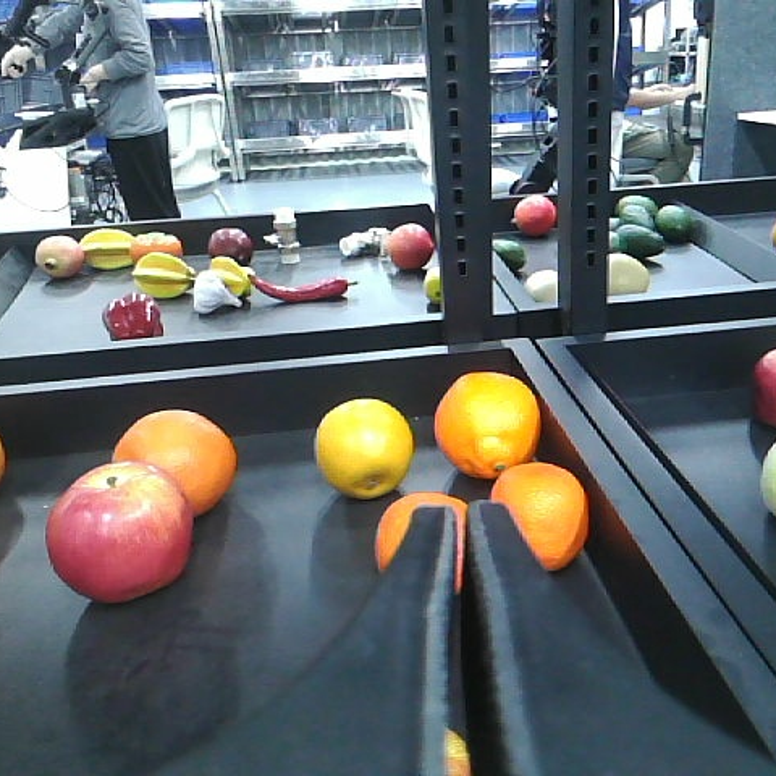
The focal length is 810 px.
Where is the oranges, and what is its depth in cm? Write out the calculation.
Pixel: (489, 424)
Edge pixels: (487, 372), (487, 479)
Span in the image = 479 - 372 = 107 px
True span: about 9.4 cm
Distance from the camera = focal length * true span / span in the image = 810 * 9.4 / 107 = 71.2 cm
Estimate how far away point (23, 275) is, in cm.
145.0
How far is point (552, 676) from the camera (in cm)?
7.4
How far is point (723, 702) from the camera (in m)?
0.395
